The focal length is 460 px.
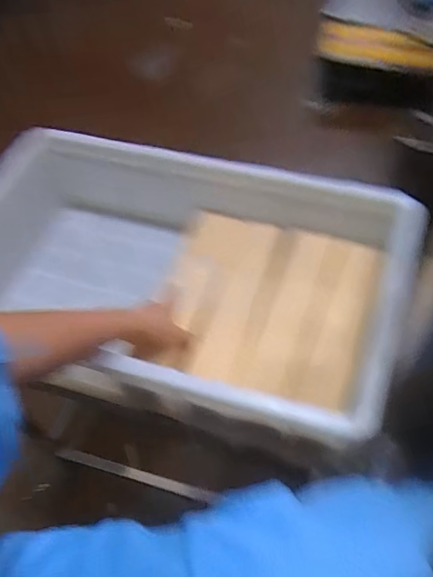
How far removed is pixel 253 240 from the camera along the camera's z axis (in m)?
0.82

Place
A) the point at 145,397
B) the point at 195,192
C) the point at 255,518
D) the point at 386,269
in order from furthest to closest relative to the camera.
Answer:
the point at 195,192, the point at 386,269, the point at 145,397, the point at 255,518

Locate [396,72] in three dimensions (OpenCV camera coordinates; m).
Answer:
(0.780, -0.906, 2.165)

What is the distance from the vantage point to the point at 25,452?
43.10 inches

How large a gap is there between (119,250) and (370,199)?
452 millimetres

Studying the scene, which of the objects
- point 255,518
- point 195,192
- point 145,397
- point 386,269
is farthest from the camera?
point 195,192

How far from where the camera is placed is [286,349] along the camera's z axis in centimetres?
66.3

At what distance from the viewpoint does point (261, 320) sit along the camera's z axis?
0.71m

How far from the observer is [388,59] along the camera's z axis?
211.7 cm

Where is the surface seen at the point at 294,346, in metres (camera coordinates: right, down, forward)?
(0.115, 0.087, 0.666)

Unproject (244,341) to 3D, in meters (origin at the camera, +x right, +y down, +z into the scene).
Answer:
(0.043, 0.084, 0.689)

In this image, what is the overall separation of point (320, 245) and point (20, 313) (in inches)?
19.24

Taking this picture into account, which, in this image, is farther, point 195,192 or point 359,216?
point 195,192

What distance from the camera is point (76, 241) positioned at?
2.927ft

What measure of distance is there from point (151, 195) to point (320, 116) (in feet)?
5.94

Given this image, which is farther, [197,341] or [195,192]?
[195,192]

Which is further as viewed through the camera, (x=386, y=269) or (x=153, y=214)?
(x=153, y=214)

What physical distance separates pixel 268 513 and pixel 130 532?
0.12 metres

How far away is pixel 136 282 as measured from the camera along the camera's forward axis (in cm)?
84.8

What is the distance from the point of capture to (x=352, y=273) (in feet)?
2.35

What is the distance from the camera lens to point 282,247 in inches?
31.33

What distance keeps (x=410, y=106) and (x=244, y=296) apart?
1.89 metres

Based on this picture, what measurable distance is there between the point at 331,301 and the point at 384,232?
0.14 m
